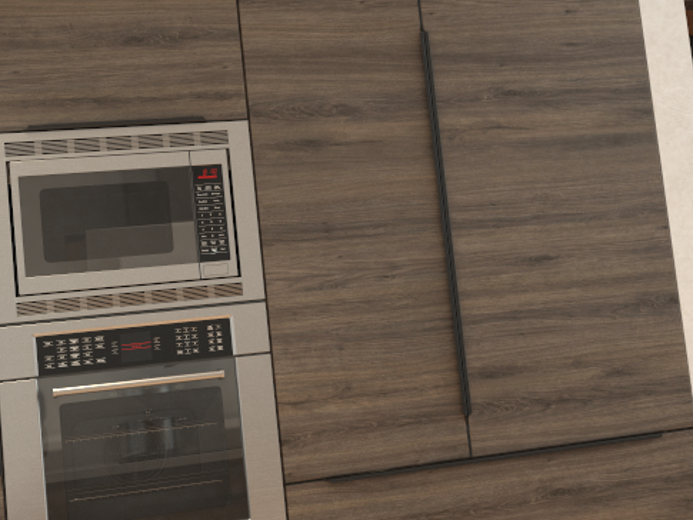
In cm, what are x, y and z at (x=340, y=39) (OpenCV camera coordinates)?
(-1, -54, 307)

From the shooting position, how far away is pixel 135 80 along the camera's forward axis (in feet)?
9.71

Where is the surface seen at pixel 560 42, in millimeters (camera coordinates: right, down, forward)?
(547, -557, 3191)

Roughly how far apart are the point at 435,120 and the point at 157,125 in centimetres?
66

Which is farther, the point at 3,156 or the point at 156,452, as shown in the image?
the point at 156,452

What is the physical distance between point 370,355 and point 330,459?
0.85 feet

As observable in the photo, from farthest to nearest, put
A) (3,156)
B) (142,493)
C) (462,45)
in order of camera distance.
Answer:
(142,493), (462,45), (3,156)

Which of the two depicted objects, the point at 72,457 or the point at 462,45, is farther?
the point at 72,457

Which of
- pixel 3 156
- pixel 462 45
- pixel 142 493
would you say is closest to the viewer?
pixel 3 156

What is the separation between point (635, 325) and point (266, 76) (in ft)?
3.61

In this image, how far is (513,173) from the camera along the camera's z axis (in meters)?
3.13

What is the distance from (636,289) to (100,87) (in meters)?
1.39

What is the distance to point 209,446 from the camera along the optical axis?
16.1 feet

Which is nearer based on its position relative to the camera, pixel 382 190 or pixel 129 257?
pixel 382 190

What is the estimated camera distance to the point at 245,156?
9.81 ft

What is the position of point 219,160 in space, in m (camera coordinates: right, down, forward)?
(-0.29, -0.23, 2.98)

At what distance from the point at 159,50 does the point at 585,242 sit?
3.73 feet

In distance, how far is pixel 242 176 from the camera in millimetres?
2984

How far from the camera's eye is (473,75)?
123 inches

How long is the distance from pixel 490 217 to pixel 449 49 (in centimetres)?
43

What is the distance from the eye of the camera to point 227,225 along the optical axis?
297cm

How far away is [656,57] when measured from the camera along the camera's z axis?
3244mm

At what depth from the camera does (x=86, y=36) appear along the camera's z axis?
2.95 m
